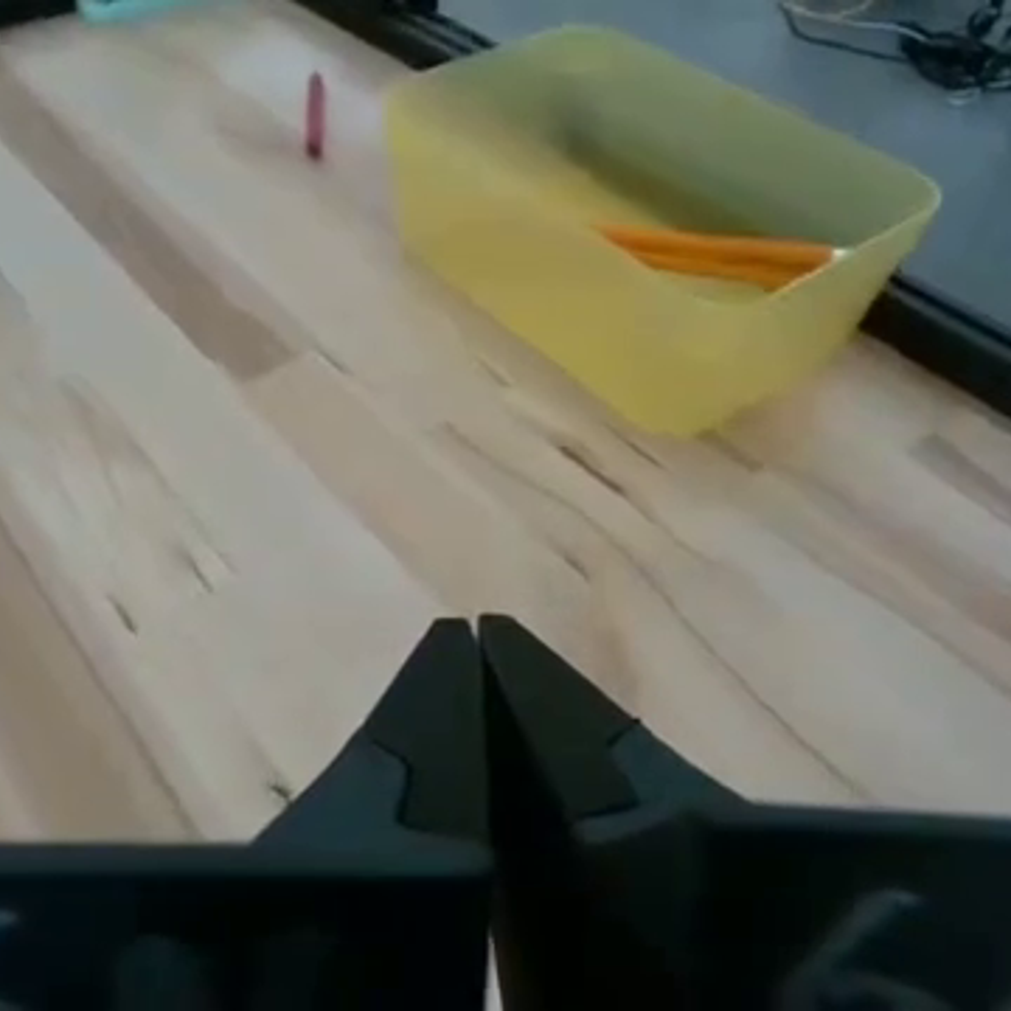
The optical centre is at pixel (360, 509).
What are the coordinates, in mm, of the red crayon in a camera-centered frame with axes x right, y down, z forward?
[-32, -234, 507]
